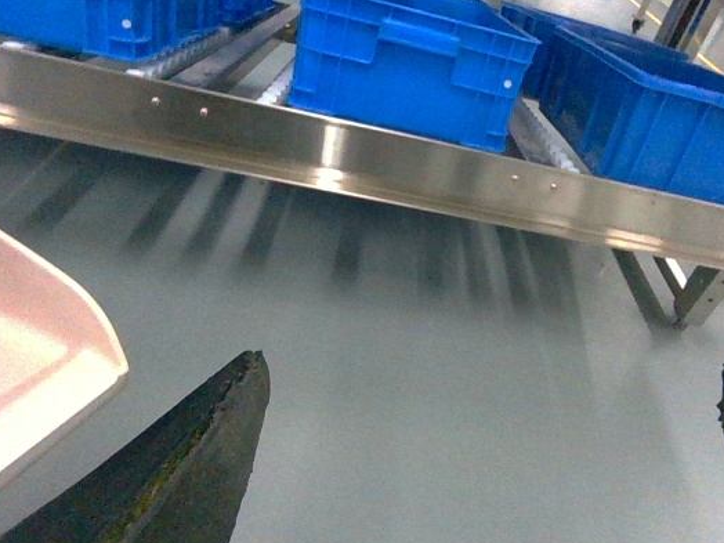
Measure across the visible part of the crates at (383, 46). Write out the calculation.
Actual size ~ 29.3 cm
Endpoints: (298, 28), (522, 77)
Size in pixels = sqrt((522 - 298)**2 + (77 - 28)**2) = 229 px
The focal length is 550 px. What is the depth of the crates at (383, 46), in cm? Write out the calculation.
Distance from the camera = focal length * actual size / size in pixels = 550 * 29.3 / 229 = 70.4 cm
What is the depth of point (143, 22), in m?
0.747
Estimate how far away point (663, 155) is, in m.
0.811
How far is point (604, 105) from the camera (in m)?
0.862
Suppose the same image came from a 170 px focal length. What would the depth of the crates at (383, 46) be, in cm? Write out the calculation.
Distance from the camera = focal length * actual size / size in pixels = 170 * 29.3 / 229 = 21.8 cm
